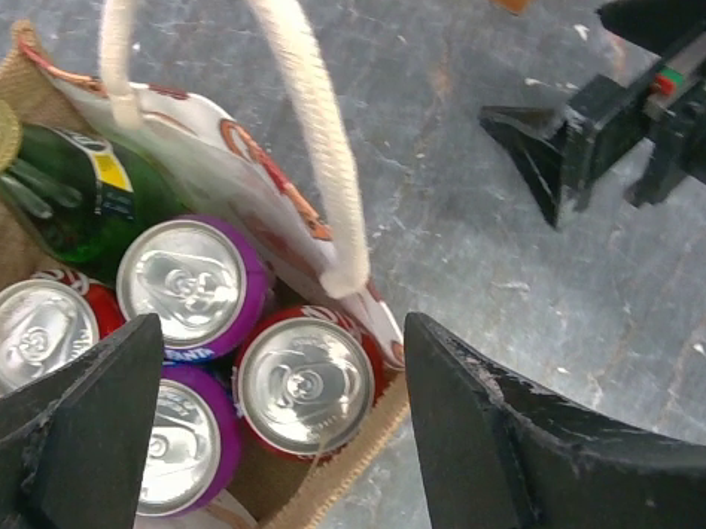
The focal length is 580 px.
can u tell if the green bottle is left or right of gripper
That's left.
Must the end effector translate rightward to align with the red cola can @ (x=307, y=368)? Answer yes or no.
Yes.
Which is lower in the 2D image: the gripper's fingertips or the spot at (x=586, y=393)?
The spot at (x=586, y=393) is lower in the 2D image.
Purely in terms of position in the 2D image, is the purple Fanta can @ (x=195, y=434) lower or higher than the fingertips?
In the 2D image, the purple Fanta can @ (x=195, y=434) appears lower than the fingertips.
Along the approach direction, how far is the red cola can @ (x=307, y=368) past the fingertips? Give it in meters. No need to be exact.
The red cola can @ (x=307, y=368): 0.03 meters.
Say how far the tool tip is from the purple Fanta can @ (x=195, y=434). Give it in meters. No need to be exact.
The fingertips are 0.11 meters from the purple Fanta can @ (x=195, y=434).
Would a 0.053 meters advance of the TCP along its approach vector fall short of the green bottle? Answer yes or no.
Yes.
